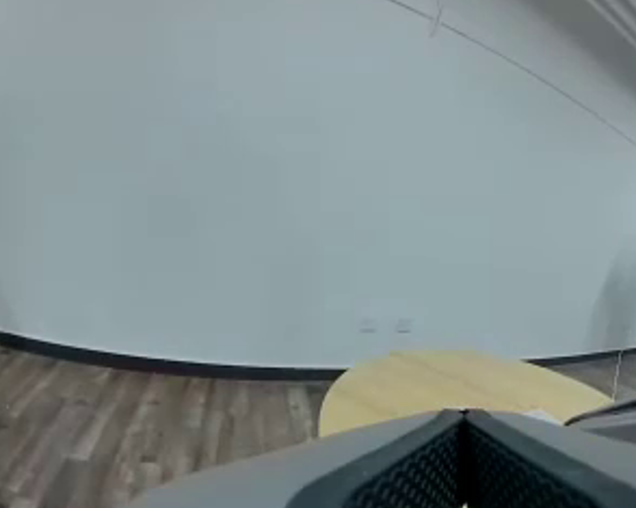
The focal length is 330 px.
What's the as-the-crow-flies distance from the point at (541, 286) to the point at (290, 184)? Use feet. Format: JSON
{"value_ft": 6.0}
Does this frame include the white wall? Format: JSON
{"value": true}
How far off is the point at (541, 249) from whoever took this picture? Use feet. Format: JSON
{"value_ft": 6.2}
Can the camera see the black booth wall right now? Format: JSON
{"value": false}
